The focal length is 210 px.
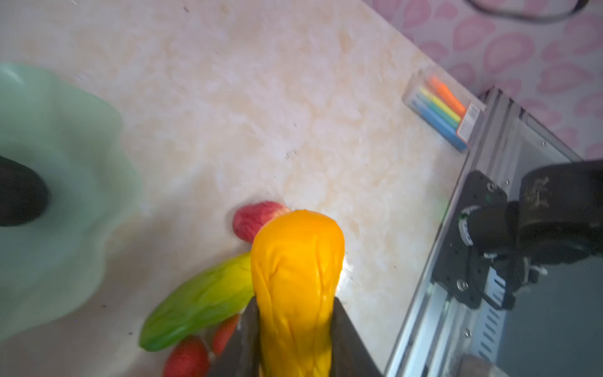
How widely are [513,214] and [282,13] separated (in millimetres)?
436

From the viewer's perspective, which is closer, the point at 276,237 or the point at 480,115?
the point at 276,237

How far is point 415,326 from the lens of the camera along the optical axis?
0.27 m

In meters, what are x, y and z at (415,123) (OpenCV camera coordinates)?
(0.206, -0.103, 0.360)

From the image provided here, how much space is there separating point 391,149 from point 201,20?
0.35 metres

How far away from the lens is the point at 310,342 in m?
0.07

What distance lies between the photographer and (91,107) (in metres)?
0.20

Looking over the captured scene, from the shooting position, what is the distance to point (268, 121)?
0.976 feet

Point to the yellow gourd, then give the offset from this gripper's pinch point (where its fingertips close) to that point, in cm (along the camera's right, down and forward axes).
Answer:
(297, 258), offset (0.2, -2.7, -1.6)

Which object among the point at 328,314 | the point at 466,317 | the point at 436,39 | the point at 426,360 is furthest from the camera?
the point at 436,39

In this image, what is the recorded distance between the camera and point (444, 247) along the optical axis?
0.29 metres

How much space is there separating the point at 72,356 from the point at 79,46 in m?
0.33

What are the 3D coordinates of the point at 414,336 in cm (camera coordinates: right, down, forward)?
(14.8, 17.3, 26.1)

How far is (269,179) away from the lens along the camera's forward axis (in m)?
0.27

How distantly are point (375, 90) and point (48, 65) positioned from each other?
446 millimetres

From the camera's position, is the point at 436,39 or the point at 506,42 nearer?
the point at 506,42

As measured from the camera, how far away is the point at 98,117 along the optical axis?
8.02 inches

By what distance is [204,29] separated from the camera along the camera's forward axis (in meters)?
0.32
